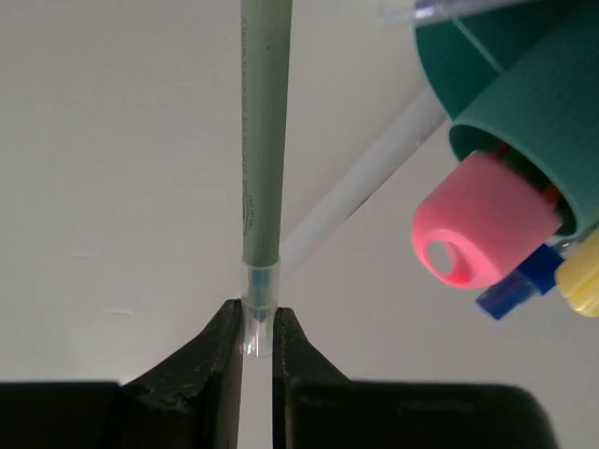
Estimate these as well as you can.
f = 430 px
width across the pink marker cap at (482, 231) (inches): 1.9
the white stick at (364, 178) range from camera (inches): 17.3
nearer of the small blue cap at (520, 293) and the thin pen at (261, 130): thin pen
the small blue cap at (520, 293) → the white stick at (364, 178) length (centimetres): 27.3
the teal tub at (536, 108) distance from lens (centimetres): 13.2
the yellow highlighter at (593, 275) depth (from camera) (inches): 6.1
